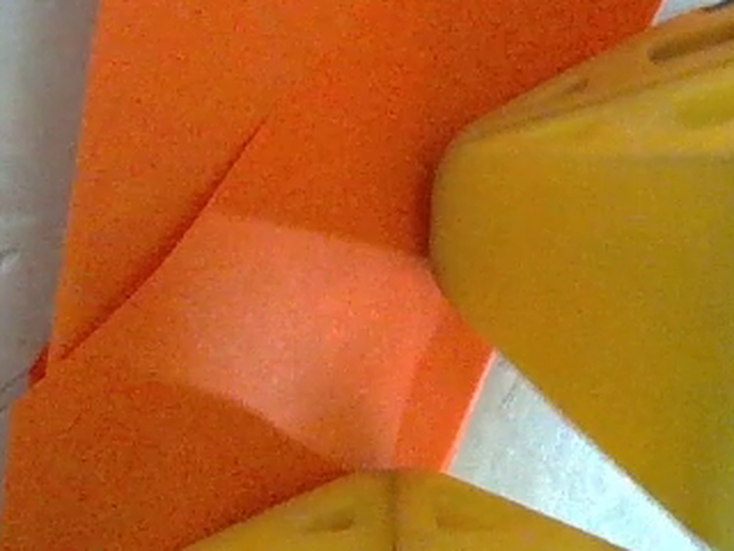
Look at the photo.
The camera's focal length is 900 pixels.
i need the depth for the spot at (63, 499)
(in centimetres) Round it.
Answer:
The camera is 7 centimetres from the spot at (63, 499).
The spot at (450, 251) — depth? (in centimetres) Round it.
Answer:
Approximately 9 centimetres.
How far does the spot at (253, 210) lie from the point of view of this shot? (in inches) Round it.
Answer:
Approximately 3 inches.
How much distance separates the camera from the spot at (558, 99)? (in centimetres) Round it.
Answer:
Estimated at 8 centimetres.
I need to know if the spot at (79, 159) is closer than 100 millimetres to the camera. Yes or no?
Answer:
Yes
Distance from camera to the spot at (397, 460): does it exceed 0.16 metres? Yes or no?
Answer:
No
